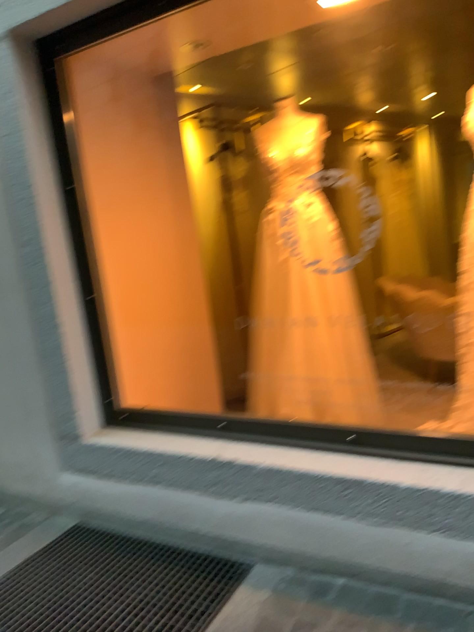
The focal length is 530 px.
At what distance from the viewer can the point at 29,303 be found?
2340mm

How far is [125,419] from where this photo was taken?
2.38 m

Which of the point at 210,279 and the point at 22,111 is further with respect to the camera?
the point at 210,279

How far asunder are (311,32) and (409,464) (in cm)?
243

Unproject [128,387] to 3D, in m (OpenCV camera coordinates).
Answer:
(-0.52, 0.38, 2.54)

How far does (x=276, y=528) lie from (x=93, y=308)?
1.21 metres

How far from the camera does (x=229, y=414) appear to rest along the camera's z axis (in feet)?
7.26

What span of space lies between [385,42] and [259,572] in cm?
291

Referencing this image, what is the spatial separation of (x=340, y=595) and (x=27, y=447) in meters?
1.59

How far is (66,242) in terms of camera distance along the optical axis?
226 centimetres

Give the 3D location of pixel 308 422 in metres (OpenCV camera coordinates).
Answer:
(0.27, 0.41, 1.93)

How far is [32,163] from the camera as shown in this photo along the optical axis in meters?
2.18

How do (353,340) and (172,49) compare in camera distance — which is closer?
(172,49)

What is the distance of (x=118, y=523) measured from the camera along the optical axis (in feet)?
7.48

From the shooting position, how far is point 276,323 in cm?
270

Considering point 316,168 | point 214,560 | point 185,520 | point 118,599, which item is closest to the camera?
point 118,599

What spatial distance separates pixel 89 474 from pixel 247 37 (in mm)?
2068

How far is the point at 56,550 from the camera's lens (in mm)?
2193

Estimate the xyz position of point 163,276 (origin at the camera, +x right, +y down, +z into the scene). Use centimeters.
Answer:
(-38, -17, 277)

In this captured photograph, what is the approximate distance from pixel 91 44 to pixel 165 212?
3.00 ft

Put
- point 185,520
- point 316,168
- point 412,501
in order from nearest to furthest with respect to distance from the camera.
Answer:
1. point 412,501
2. point 185,520
3. point 316,168

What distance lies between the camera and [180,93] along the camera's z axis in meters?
3.03
